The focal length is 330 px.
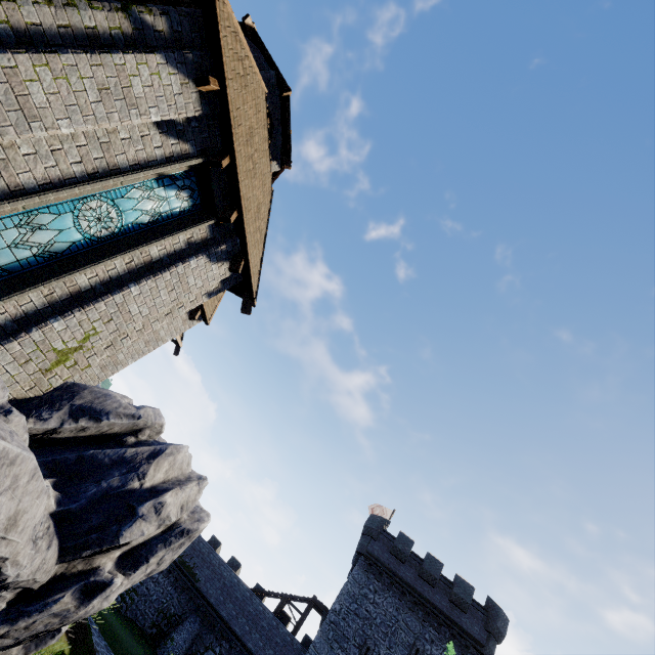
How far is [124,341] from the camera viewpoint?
25.0 ft

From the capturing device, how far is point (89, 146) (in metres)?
5.57

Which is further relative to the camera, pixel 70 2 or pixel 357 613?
pixel 357 613

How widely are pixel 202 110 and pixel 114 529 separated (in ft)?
28.0

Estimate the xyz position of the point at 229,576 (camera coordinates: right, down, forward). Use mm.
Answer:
(-8426, 21485, 28234)

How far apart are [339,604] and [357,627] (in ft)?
6.09

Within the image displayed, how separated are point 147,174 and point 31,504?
582cm

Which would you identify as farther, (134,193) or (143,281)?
(143,281)

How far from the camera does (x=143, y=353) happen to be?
11539 mm

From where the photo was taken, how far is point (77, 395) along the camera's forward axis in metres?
7.16

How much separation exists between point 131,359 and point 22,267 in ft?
20.1

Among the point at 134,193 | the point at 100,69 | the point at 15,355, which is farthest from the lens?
the point at 134,193

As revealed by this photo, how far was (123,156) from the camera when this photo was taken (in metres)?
6.04

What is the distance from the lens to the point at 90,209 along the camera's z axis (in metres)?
6.13

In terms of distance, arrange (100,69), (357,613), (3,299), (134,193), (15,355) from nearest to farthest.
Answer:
(100,69) < (3,299) < (15,355) < (134,193) < (357,613)

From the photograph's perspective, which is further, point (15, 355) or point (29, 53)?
point (15, 355)

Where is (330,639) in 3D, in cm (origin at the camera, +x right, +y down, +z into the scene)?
(18, 2220, 2333)

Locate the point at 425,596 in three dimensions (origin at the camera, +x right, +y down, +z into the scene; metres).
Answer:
(7.44, 20.46, 24.94)

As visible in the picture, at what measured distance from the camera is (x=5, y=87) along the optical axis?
4.40 metres

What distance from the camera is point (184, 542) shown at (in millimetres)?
8406

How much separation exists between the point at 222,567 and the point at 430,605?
17.4m

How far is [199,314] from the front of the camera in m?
12.3

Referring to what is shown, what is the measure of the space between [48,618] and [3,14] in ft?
31.8
